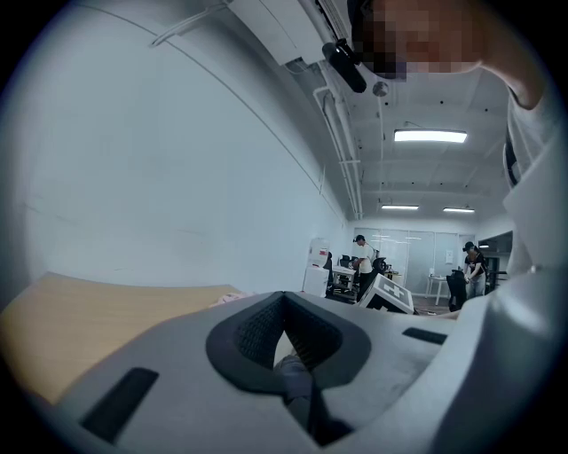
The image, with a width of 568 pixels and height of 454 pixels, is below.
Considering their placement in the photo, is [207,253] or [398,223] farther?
[398,223]

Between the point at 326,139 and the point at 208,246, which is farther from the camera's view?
the point at 326,139

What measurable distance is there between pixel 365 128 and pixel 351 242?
4.312 m

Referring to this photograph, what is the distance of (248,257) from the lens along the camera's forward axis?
1087mm

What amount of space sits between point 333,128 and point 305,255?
1.965 m

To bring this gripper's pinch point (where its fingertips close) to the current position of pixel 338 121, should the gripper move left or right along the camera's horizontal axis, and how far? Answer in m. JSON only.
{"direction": "right", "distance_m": 0.811}

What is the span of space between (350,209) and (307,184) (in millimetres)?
4165

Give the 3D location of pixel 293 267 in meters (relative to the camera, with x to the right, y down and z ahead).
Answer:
(0.134, 0.548, 1.731)

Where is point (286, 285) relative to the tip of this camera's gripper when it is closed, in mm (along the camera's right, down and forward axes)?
(30, 689, 1494)

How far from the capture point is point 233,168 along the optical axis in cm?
91.5

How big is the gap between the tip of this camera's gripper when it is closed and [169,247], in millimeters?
791

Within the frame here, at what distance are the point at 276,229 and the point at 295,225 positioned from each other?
38.5 centimetres

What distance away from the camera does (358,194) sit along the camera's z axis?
11.024ft

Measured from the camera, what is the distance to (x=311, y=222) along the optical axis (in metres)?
2.134

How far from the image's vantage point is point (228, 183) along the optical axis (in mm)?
891

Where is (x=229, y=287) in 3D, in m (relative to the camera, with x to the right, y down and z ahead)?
(-0.370, 0.425, 0.841)

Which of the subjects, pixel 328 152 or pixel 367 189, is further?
pixel 367 189

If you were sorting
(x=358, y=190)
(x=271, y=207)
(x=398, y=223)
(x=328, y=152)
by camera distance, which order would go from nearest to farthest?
(x=271, y=207), (x=328, y=152), (x=358, y=190), (x=398, y=223)

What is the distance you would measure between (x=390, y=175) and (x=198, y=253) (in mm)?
5308

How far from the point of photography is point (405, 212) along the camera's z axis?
434.5 cm

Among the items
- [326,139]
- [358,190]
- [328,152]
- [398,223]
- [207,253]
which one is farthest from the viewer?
[398,223]

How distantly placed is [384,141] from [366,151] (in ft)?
2.073

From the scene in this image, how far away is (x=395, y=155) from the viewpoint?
2.771 metres

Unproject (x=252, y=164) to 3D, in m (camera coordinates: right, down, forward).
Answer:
(-0.258, -0.522, 1.058)

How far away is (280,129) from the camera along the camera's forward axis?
4.417 feet

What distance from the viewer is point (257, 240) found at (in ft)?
3.822

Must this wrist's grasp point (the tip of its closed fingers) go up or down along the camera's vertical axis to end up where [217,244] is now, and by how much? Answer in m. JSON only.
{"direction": "down", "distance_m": 0.069}
